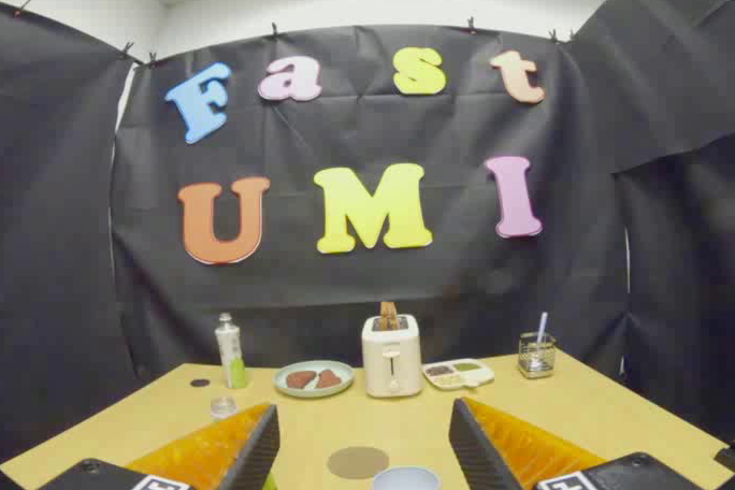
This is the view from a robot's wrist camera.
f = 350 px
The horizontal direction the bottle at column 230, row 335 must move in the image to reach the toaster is right.
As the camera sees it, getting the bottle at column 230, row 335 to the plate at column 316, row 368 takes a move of 202 millimetres right, 113 millimetres down and 85 millimetres forward.
